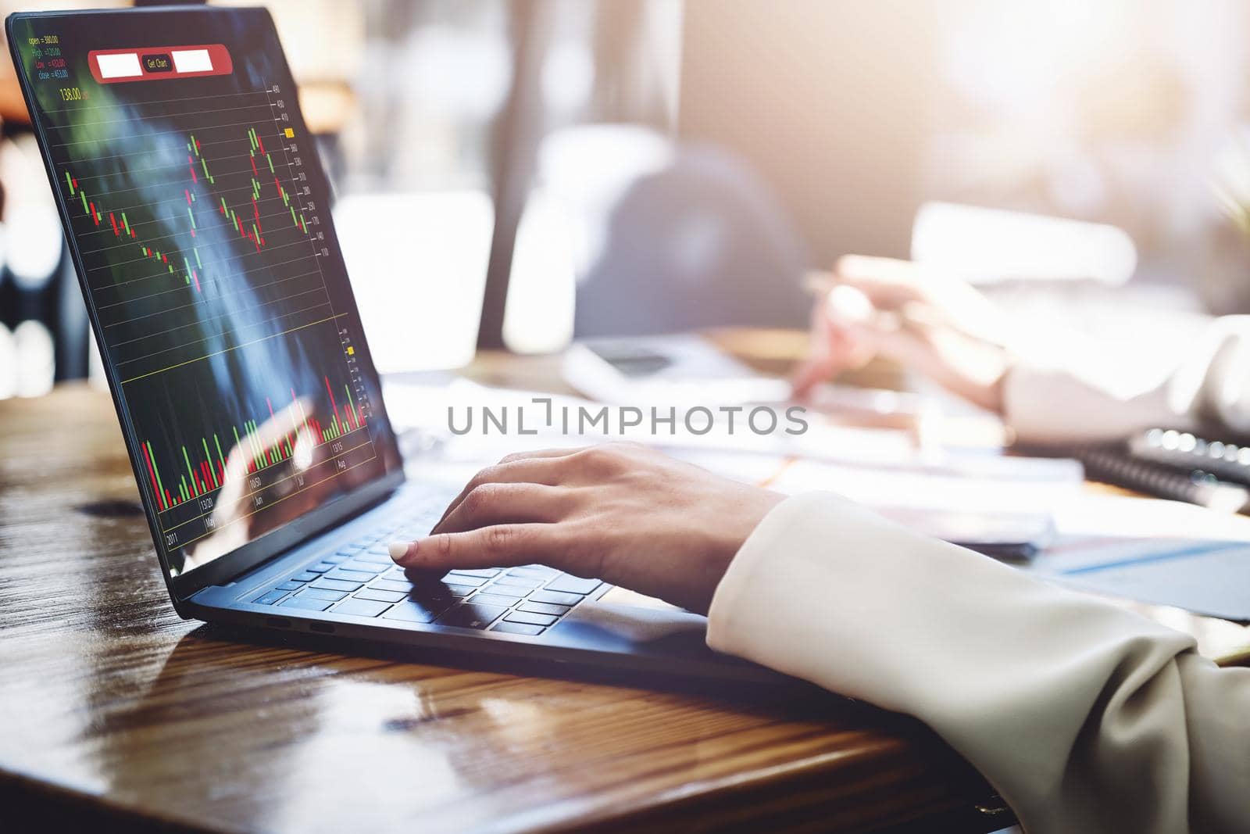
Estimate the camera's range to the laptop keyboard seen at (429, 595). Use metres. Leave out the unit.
0.548
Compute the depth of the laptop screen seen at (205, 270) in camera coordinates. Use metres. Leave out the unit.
0.578
